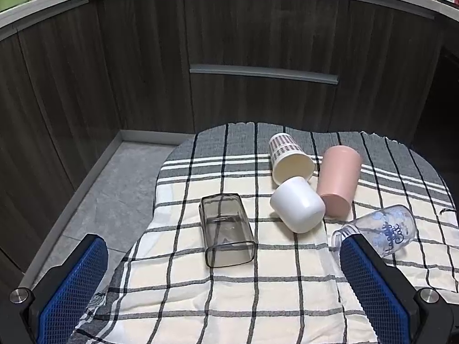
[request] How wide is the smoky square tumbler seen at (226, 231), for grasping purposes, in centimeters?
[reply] About 7.3 centimeters, judging by the image.
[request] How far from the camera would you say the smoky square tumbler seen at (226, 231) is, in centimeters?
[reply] 41.6 centimeters.
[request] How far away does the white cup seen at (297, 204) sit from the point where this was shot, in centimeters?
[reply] Around 38.8 centimeters.
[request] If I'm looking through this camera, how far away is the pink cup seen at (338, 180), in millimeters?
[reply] About 419 millimeters.
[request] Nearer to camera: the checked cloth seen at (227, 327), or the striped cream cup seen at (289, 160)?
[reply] The nearer one is the checked cloth.
